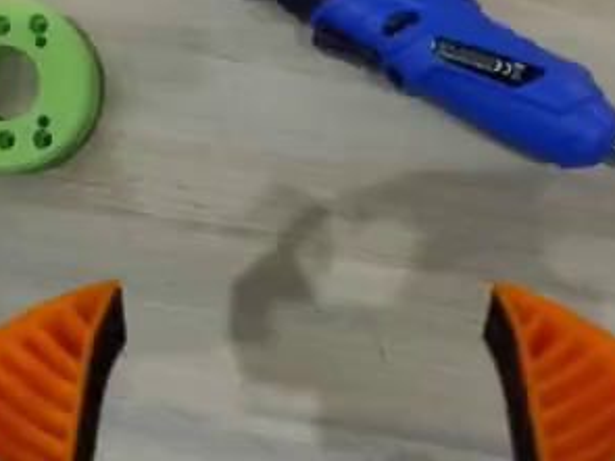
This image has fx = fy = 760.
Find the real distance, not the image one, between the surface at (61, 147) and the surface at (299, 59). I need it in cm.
13.2 cm
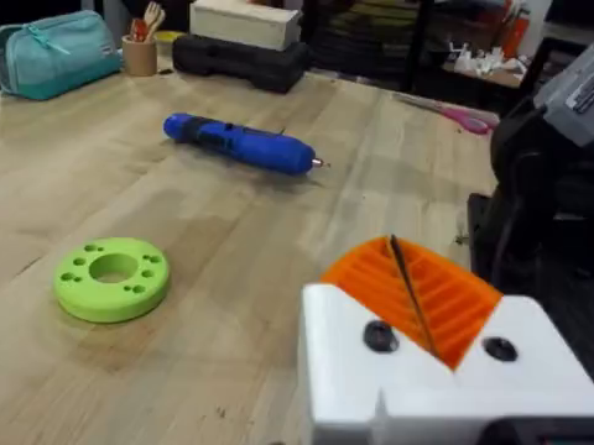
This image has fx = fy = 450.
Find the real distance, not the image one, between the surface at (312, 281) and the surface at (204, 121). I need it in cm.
28.9 cm
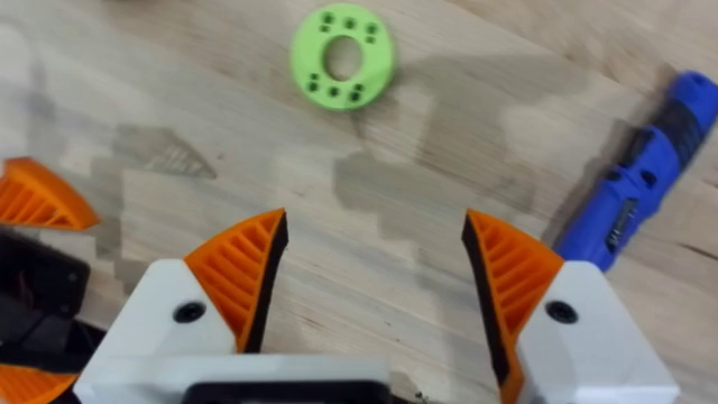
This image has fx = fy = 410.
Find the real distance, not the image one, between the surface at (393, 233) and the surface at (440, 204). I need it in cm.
5.6 cm
